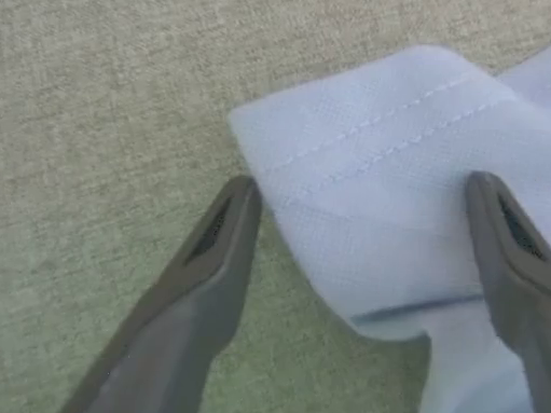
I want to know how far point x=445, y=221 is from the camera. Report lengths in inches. I'd say 4.2 in.
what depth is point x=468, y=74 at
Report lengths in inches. Its depth is about 4.3 in.
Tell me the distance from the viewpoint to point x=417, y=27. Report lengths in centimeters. It's 11.3 cm away.
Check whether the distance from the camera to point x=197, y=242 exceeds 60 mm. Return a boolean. True
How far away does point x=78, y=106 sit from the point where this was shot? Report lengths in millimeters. That's 114 mm.
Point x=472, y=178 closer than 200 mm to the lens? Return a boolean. True
